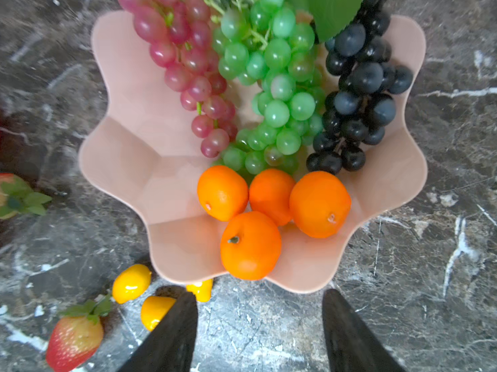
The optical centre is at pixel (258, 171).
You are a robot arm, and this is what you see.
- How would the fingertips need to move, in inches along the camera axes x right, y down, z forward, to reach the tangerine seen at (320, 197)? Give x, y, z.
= (1.6, -1.4, 2.3)
